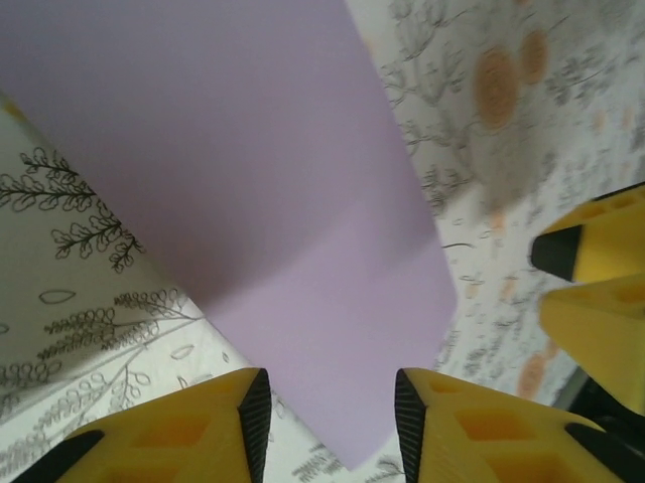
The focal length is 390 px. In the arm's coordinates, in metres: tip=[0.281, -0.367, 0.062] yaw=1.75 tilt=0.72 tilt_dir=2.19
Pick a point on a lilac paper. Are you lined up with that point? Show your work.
Lilac paper: at (229, 126)
Going straight down, the gripper lands at: (246, 330)
Error right in the image: about -0.004 m
Error up in the image: about 0.064 m
Image right, in the arm's axes = (cos(yaw), sin(yaw)) = (cos(1.75), sin(1.75)) = (-0.178, 0.984)
Image up, in the arm's axes = (-sin(yaw), cos(yaw)) = (-0.984, -0.178)
Move = error right * image right + error up * image up = -0.004 * (-0.178, 0.984) + 0.064 * (-0.984, -0.178) = (-0.062, -0.015) m
New position = tip + move = (0.281, -0.367) + (-0.062, -0.015) = (0.219, -0.382) m
Distance to move = sqrt((-0.062)^2 + (-0.015)^2) = 0.064 m
Lined up (within 0.02 m)? 0.064 >= 0.02, so no
